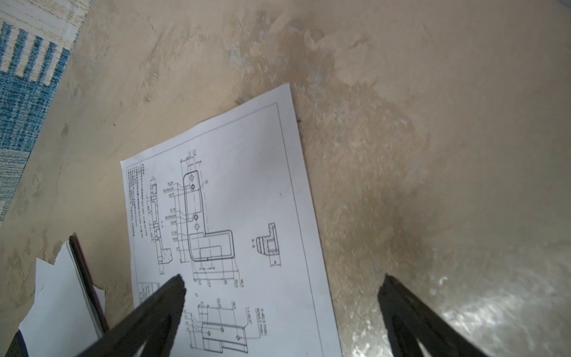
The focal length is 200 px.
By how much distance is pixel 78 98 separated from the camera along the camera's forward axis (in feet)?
0.906

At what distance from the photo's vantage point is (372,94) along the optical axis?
0.118m

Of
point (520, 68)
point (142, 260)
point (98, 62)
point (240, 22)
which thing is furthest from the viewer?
point (98, 62)

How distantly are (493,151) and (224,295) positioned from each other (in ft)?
0.625

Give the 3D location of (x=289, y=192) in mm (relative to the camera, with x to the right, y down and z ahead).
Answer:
(5, 11, 140)

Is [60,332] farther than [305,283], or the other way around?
[60,332]

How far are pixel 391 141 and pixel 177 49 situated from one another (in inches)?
8.04

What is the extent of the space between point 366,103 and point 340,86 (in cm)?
1.9

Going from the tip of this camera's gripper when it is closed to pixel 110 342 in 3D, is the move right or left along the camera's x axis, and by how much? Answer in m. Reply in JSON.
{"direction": "left", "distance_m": 0.050}

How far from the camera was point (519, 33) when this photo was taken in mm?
93

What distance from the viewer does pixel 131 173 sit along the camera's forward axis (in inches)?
8.62

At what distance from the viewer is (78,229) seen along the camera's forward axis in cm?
26.7

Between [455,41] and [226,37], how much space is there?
0.156 metres

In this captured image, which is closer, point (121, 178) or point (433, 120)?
point (433, 120)

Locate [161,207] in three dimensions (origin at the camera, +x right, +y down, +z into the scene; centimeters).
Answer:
(-11.8, 2.8, 19.6)

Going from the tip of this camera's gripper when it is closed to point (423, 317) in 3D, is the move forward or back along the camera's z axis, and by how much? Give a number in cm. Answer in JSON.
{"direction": "back", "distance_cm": 2.5}

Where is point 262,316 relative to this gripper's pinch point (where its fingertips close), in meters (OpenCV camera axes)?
(-0.014, 0.046, 0.053)

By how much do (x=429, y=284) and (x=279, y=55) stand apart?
0.530 feet

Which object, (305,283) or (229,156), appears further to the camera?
(229,156)

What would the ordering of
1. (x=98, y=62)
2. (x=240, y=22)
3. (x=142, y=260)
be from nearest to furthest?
(x=240, y=22) < (x=142, y=260) < (x=98, y=62)

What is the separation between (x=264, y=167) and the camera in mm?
148

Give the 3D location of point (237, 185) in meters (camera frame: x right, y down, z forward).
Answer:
(-0.036, 0.007, 0.158)

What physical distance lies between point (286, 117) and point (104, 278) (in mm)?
279

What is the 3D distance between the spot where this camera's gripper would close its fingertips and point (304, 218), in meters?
0.050

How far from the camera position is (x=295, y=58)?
0.140 m

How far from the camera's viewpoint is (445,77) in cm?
10.4

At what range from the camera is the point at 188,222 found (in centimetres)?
18.1
